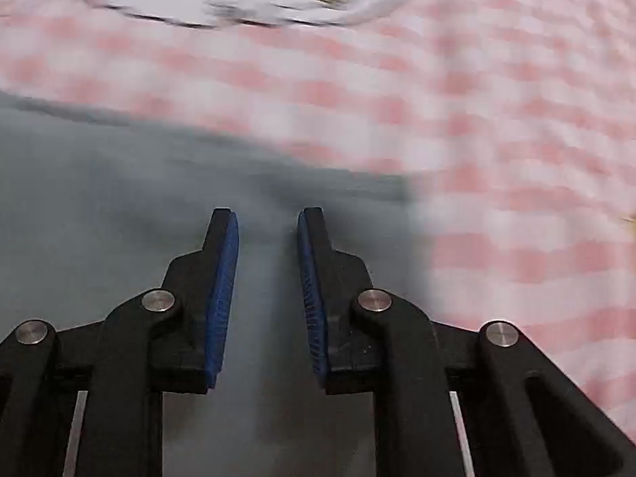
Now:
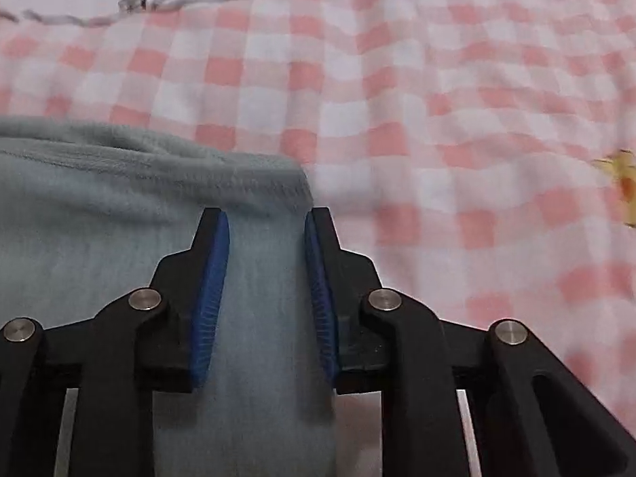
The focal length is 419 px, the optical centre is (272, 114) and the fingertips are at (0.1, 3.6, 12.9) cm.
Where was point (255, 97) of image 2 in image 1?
[346, 126]
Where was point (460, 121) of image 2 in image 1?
[518, 170]
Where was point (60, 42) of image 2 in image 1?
[148, 39]
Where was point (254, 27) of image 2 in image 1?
[344, 56]
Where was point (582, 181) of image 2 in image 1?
[610, 236]
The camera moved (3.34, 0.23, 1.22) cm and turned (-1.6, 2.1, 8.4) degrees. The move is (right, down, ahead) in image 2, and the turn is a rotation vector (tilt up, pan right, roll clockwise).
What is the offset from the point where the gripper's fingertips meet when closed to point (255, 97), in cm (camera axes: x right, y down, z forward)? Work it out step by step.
Match in image 1: (346, 126)
Lens distortion: small
Corrected for the turn = (346, 126) rotated by (1.6, -2.1, -8.4) degrees = (330, 105)
Parallax in x = 330 - 255 = 75 px
Pixels from centre = 330 - 272 = 58 px
Depth = (focal length × move right - pixels from centre × move ahead) / parallax = (419 × 3.34 - 58 × 1.22) / 75 = (1399.46 - 70.76) / 75 = 1328.7 / 75 = 17.7 cm
Right of the camera = (x - centre x) × depth / focal length = (255 - 272) × 17.7 / 419 = -0.7 cm
Down from the camera = (y - centre y) × depth / focal length = (97 - 114) × 17.7 / 419 = -0.7 cm
Offset = (right, down, depth) - fingertips = (-0.7, -0.7, 17.7) - (0.1, 3.6, 12.9) = (-0.8, -4.3, 4.8) cm
Is that point where the fingertips would close? no
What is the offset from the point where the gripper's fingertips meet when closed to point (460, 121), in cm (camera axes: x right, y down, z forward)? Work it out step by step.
Match in image 1: (518, 170)
Lens distortion: too large to triangulate
Depth by eye ≈ 17.3 cm
Right of the camera ≈ 8.4 cm
Down from the camera ≈ 0.3 cm
Offset = (right, down, depth) - fingertips = (8.4, 0.3, 17.3) - (0.1, 3.6, 12.9) = (8.3, -3.3, 4.4) cm
Is that point where the fingertips would close? no
